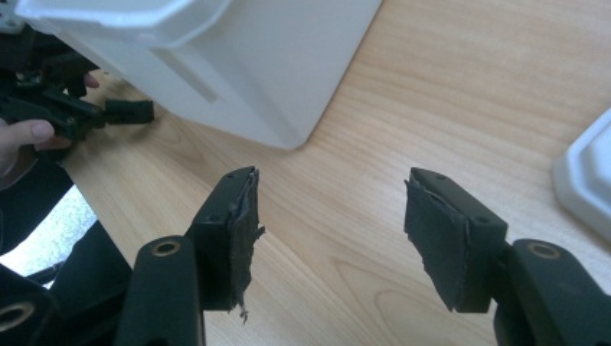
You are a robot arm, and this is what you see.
Operator: distance from camera to point (232, 188) (millimeters)? Format: JSON
Robot: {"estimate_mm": 88}
Operator: Point (290, 322) and point (39, 52): which of them is farther from the lens? Format: JSON
Robot: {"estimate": "point (39, 52)"}
Operator: Is point (440, 214) further away from the camera than point (154, 219)? Format: JSON
Robot: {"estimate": false}
Operator: How far off is point (349, 199) from point (290, 322) (millimeters)? Format: JSON
Robot: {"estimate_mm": 80}
